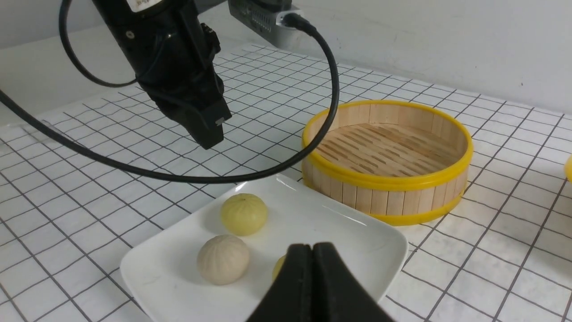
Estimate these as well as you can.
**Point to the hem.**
not in the image

**Between the spot at (241, 63) and the spot at (489, 116), which is at greater depth?**
the spot at (241, 63)

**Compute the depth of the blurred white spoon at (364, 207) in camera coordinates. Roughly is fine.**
not in frame

**How much is the distance from the spot at (119, 254) to the spot at (214, 101)? Roughly is fine.**
249 millimeters

